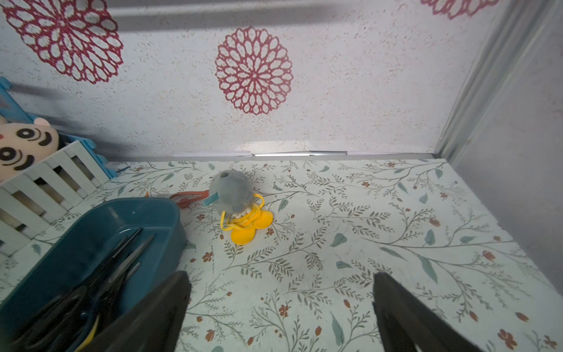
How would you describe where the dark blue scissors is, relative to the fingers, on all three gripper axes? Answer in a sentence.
Your fingertips get to the dark blue scissors if you move the hand 25.2cm left, 16.6cm down and 6.9cm forward.
